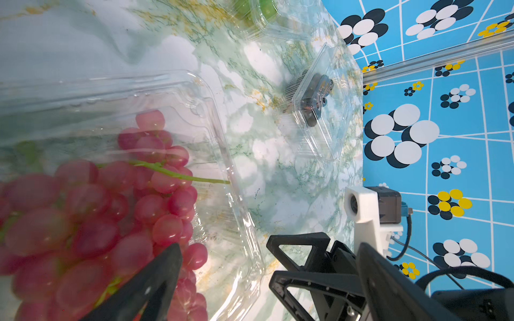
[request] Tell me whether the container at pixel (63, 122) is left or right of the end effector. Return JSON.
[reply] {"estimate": "left"}
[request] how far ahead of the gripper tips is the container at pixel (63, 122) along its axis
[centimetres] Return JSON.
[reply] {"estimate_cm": 5.2}
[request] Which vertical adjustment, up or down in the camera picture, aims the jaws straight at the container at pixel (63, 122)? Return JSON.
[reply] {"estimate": "up"}
